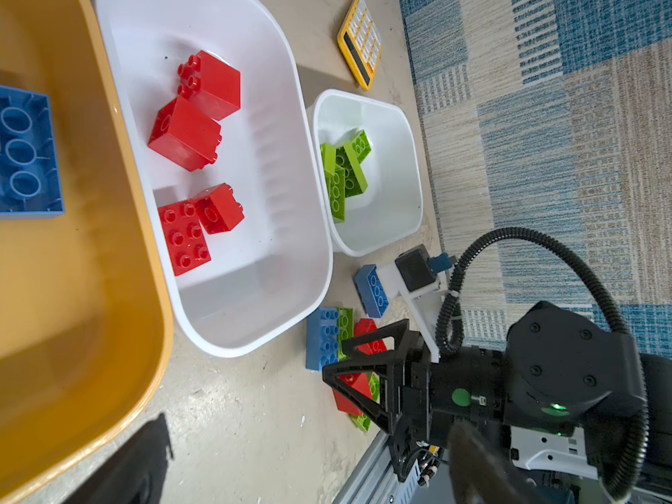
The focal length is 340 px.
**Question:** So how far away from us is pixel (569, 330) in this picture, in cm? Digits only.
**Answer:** 22.5

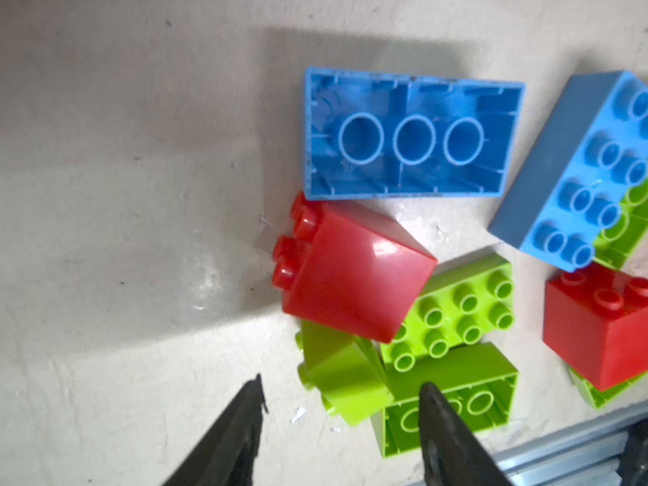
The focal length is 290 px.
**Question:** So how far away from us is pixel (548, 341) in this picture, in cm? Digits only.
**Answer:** 15.1

